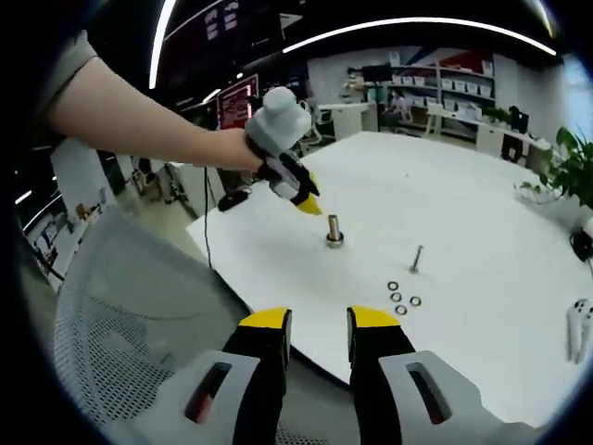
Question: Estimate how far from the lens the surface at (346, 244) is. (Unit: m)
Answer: roughly 0.392 m

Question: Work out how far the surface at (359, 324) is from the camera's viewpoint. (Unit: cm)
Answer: roughly 8.7 cm

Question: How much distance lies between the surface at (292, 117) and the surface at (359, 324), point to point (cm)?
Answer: roughly 22.2 cm

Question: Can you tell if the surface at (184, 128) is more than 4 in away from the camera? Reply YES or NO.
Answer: YES

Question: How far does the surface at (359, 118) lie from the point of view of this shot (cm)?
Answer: roughly 344.7 cm

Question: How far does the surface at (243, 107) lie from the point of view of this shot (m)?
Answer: roughly 0.714 m

